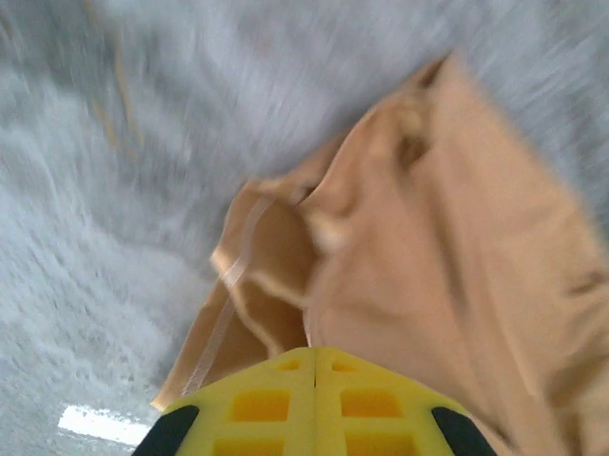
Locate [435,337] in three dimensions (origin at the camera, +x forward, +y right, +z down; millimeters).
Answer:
(239, 81, 70)

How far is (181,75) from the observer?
17.3cm

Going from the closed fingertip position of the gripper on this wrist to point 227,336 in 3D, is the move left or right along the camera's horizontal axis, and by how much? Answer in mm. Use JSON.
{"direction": "left", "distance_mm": 42}

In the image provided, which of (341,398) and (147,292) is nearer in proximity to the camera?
(341,398)

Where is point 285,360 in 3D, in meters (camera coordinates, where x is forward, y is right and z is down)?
(0.082, -0.005, 0.029)

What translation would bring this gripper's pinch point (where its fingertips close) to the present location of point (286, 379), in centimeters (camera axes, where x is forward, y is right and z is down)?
(-2.0, -0.6, -0.5)

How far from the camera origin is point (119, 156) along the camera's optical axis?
165 mm

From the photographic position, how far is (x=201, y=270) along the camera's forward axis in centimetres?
18.3

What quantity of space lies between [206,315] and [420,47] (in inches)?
7.86

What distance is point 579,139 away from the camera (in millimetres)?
298

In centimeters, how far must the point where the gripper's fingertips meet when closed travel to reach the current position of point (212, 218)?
11.1

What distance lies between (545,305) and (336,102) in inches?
8.88

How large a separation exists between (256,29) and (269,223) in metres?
0.10

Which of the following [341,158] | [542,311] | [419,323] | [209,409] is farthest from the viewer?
[542,311]

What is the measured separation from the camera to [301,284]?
0.645ft

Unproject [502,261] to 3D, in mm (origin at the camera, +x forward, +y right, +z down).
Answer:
(264, 138, 24)

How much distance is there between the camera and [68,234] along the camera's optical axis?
6.26 inches

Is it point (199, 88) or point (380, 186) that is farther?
point (380, 186)

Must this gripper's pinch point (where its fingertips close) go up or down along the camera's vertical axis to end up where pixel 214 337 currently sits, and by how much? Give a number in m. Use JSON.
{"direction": "down", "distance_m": 0.019}

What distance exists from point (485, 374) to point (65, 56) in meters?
0.30

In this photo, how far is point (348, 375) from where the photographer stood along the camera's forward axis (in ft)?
0.24

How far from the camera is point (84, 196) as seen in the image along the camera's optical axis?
0.16 m

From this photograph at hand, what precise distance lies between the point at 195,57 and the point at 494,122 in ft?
0.65

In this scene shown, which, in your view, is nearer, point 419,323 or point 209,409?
point 209,409

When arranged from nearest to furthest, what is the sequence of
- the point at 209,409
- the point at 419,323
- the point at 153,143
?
the point at 209,409, the point at 153,143, the point at 419,323

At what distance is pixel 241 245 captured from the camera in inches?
7.24

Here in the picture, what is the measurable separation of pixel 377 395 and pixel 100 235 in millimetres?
144
